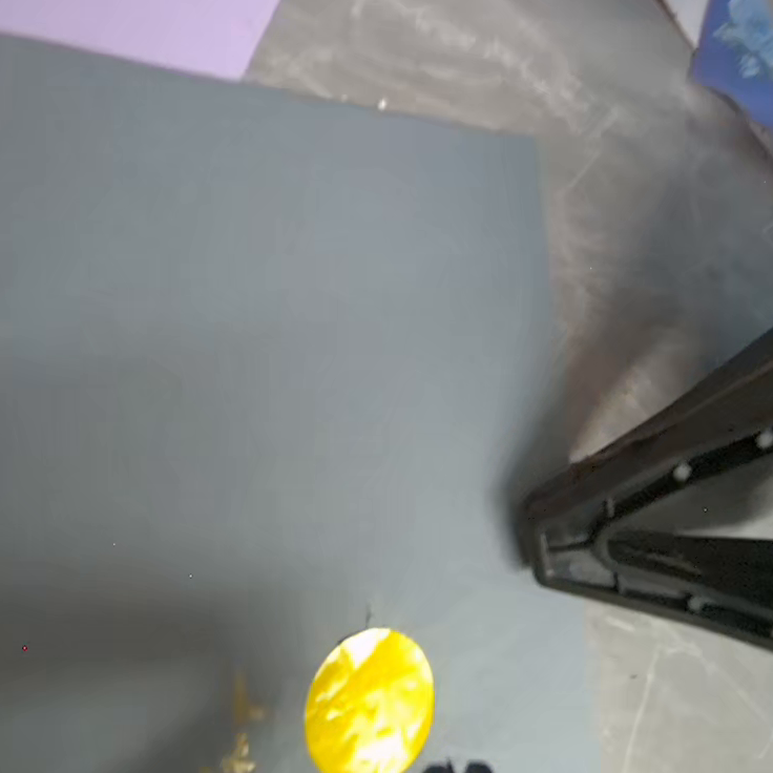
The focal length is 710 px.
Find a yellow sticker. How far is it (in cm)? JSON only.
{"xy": [368, 722], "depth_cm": 12.3}
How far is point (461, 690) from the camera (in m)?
0.134
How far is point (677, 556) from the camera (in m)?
0.141
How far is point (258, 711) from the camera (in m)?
0.114
